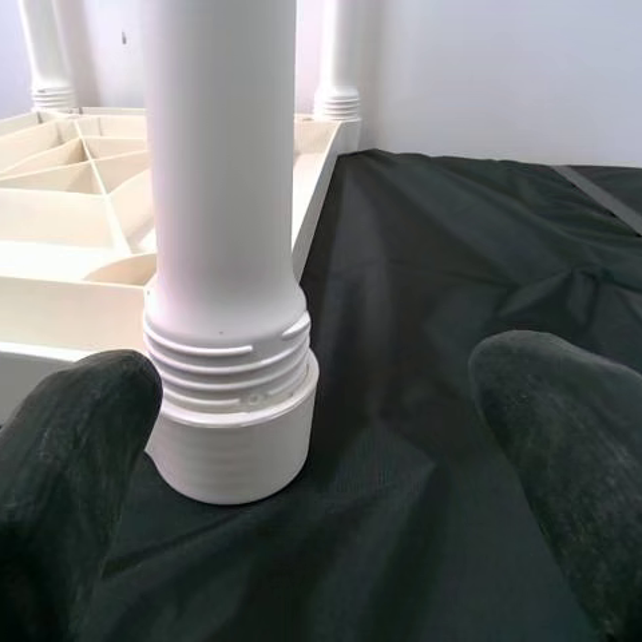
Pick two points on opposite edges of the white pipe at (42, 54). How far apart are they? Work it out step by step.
True size ~ 3.7 cm
Edge pixels: (29, 57), (63, 51)
Apparent size = sqrt((63 - 29)**2 + (57 - 51)**2) = 35 px
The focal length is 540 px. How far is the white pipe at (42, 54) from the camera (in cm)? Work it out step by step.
Depth = focal length * true size / apparent size = 540 * 3.7 / 35 = 57.1 cm
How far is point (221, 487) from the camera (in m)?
0.17
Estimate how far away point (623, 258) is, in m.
0.35
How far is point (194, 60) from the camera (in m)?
0.13
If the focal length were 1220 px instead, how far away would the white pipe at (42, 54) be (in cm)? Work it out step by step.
Depth = focal length * true size / apparent size = 1220 * 3.7 / 35 = 129.0 cm
